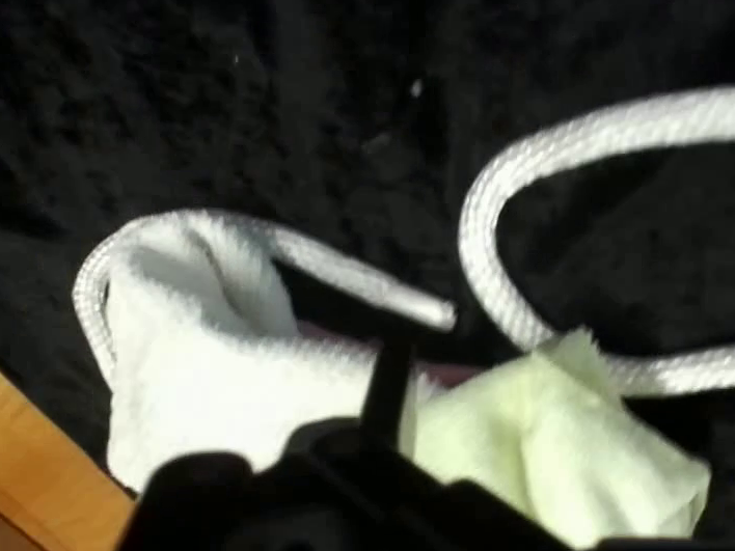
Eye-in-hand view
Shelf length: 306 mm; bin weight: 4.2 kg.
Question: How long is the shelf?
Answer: 306 mm

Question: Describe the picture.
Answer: A black gripper is in front of a white cloth, a pale yellow-green cloth and a white braided rope on a dark surface, with an orange-brown edge at the lower left.

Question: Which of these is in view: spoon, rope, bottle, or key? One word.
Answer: Rope

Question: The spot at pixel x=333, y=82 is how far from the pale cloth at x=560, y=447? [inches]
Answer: 6

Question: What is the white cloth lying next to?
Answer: The white cloth is next to a pale yellow-green cloth and a white rope.

